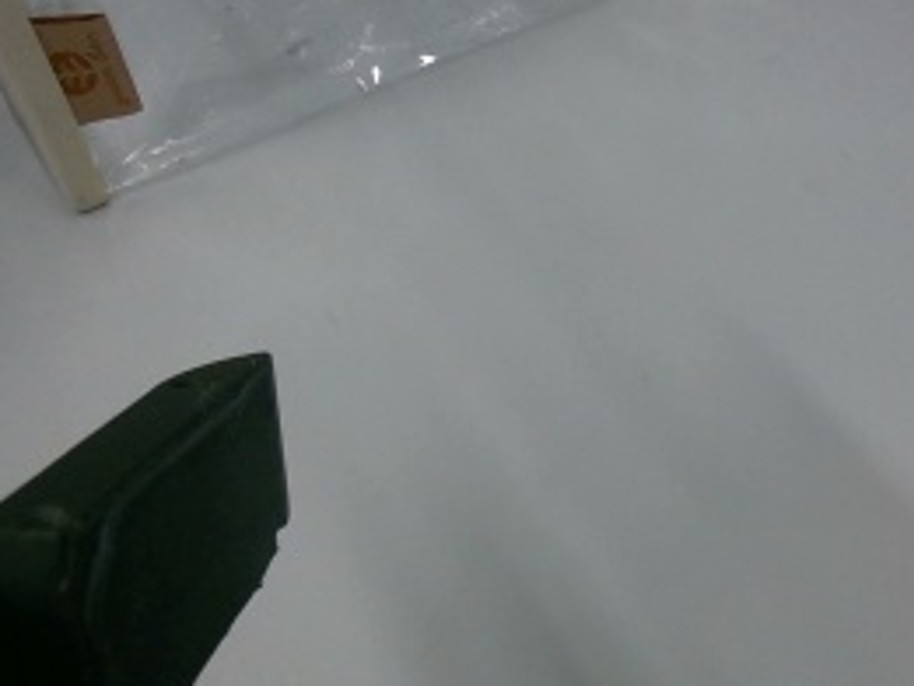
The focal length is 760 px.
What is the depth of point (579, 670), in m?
0.174
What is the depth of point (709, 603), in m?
0.183
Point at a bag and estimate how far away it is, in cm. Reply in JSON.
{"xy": [260, 26], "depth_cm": 28.4}
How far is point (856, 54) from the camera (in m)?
0.292
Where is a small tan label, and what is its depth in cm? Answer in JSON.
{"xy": [89, 68], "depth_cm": 20.7}
